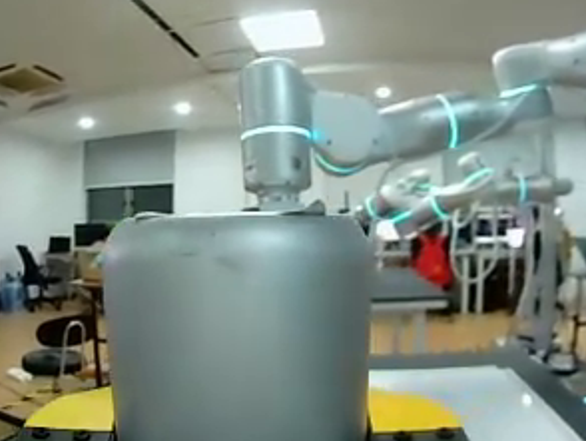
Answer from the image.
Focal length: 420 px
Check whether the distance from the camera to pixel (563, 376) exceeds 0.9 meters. yep
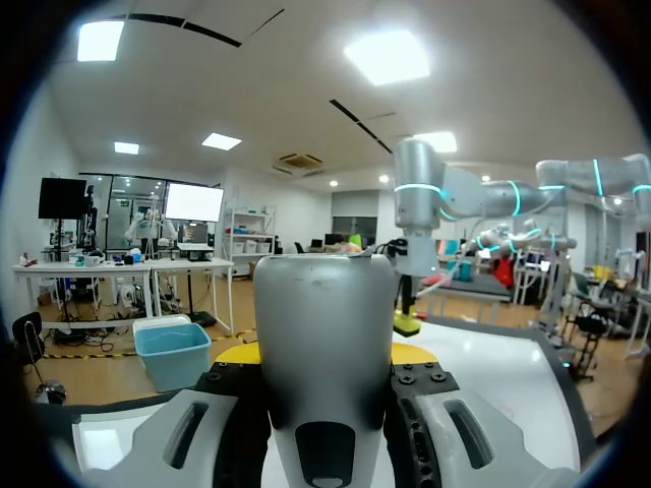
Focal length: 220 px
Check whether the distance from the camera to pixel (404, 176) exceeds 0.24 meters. yep
